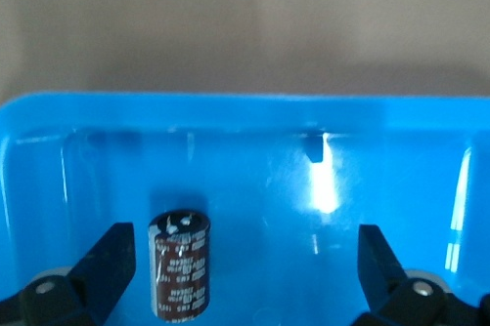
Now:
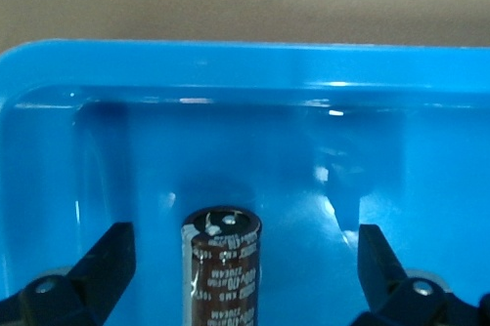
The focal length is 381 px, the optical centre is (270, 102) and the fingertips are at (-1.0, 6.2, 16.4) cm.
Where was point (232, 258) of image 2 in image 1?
[185, 251]
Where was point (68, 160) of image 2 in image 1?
[61, 177]
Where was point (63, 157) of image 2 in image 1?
[56, 175]
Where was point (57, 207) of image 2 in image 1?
[53, 214]
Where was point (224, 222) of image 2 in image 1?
[181, 222]
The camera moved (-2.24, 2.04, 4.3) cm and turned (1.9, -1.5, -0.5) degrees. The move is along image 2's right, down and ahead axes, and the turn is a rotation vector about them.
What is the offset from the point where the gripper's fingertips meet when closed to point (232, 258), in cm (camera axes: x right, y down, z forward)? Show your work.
Same point in image 1: (185, 251)
Lens distortion: small
With the camera's turn undone = (185, 251) rotated by (-1.9, 1.5, 0.5) degrees = (193, 264)
Disparity in x = 193 - 232 = -39 px
Pixels from centre = 193 - 270 = -77 px
Depth = (focal length · move right - pixels from centre · move ahead) / disparity = (381 · (-2.24) - (-77) · 4.3) / (-39) = (-853.44 - (-331.1)) / (-39) = -522.34 / (-39) = 13.4 cm
Right of the camera = (x - centre x) · depth / focal length = (232 - 270) · 13.4 / 381 = -1.3 cm
Down from the camera = (y - centre y) · depth / focal length = (258 - 102) · 13.4 / 381 = 5.5 cm
Offset = (right, down, depth) - fingertips = (-1.3, 5.5, 13.4) - (-1.0, 6.2, 16.4) = (-0.3, -0.7, -3.0) cm
Would closing now pinch that exact spot? maybe
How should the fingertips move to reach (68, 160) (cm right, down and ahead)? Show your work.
Same point in image 1: (61, 177)
Lens distortion: small
With the camera's turn undone = (61, 177) rotated by (-1.9, 1.5, 0.5) degrees = (72, 187)
Disparity in y = 187 - 160 = 27 px
Pixels from centre = 187 - 102 = 85 px
Depth = (focal length · move down - pixels from centre · move ahead) / disparity = (381 · 2.04 - 85 · 4.3) / 27 = (777.24 - 365.5) / 27 = 411.74 / 27 = 15.2 cm
Right of the camera = (x - centre x) · depth / focal length = (68 - 270) · 15.2 / 381 = -8.1 cm
Down from the camera = (y - centre y) · depth / focal length = (160 - 102) · 15.2 / 381 = 2.3 cm
Offset = (right, down, depth) - fingertips = (-8.1, 2.3, 15.2) - (-1.0, 6.2, 16.4) = (-7.1, -3.9, -1.2) cm
Would closing now pinch that exact spot? no
